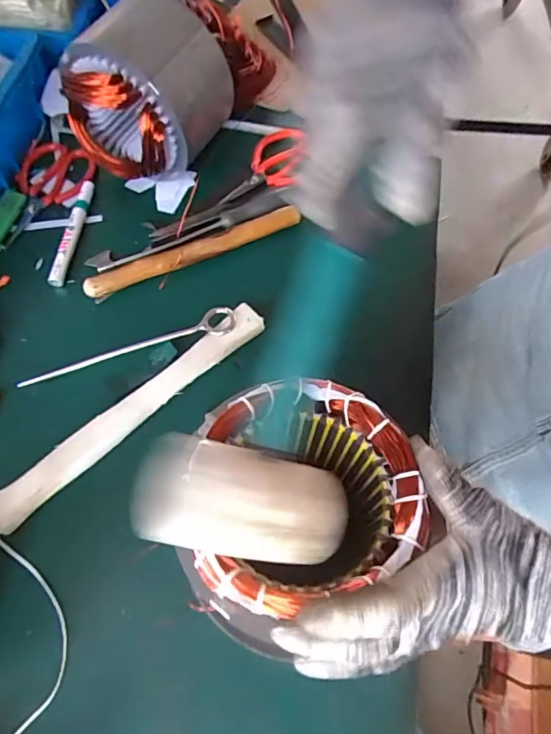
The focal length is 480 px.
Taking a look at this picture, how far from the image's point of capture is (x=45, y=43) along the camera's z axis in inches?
23.02

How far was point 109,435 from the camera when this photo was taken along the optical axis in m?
0.439

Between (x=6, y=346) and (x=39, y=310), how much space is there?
0.164 feet

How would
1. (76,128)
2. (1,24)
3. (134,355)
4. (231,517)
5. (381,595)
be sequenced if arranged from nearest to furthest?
(231,517)
(381,595)
(134,355)
(76,128)
(1,24)

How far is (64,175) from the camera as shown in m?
0.580

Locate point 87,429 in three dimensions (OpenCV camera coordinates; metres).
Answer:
(-0.169, 0.056, 0.434)

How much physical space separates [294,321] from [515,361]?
21.6cm

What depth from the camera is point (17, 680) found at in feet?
1.221

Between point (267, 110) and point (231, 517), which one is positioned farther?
point (267, 110)

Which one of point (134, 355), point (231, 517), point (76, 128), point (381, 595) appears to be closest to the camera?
point (231, 517)

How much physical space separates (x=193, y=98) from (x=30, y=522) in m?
0.453

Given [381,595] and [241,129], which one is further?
[241,129]

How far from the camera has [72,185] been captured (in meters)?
0.572

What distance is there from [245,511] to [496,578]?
0.449ft

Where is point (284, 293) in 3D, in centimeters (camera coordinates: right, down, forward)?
(1.0, -7.9, 52.0)

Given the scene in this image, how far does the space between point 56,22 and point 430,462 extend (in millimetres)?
682

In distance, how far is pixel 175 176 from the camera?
57.8 cm

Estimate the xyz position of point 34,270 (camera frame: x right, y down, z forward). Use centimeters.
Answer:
(-26.9, -10.8, 53.7)

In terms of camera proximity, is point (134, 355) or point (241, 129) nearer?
point (134, 355)

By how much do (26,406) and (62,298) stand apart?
0.419ft

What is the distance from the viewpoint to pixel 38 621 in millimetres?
390

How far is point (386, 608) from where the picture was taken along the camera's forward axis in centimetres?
22.2

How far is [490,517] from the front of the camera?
10.08 inches
